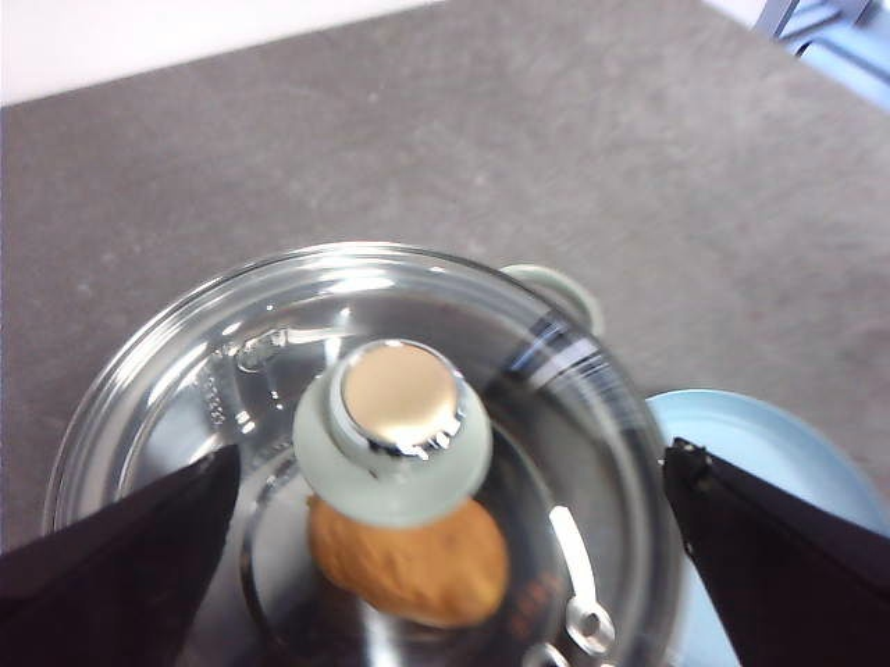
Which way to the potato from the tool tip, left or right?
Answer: Left
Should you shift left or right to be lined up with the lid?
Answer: Left
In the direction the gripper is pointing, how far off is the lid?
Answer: About 14.5 cm
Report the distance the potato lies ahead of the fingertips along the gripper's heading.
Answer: About 10.0 cm
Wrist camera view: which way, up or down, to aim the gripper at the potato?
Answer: Down
